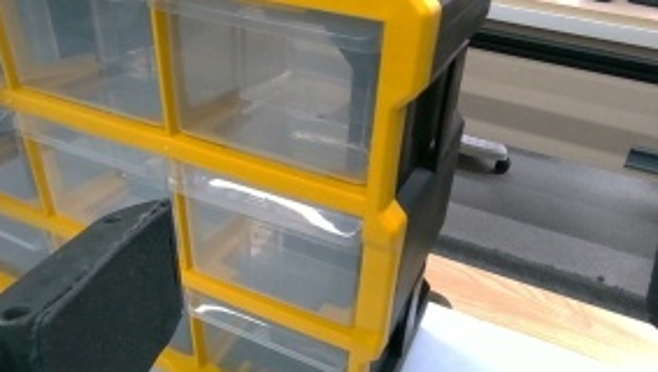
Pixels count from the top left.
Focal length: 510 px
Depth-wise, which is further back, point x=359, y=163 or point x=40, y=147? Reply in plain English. Of point x=359, y=163 and point x=40, y=147, the one sitting further away is point x=40, y=147.
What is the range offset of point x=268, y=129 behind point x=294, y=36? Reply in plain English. Behind point x=294, y=36, at a greater camera distance, sits point x=268, y=129, by 4 cm.
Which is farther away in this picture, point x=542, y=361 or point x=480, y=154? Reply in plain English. Out of point x=542, y=361 and point x=480, y=154, the one further from the camera is point x=480, y=154.
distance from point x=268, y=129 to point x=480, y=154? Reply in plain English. Measured point to point, point x=268, y=129 and point x=480, y=154 are 174 cm apart.
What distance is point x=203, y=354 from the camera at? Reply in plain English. From where the picture was taken, point x=203, y=354 is about 38 cm away.
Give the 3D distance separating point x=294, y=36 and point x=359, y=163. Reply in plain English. The Euclidean distance from point x=294, y=36 to point x=359, y=163 measures 6 cm.
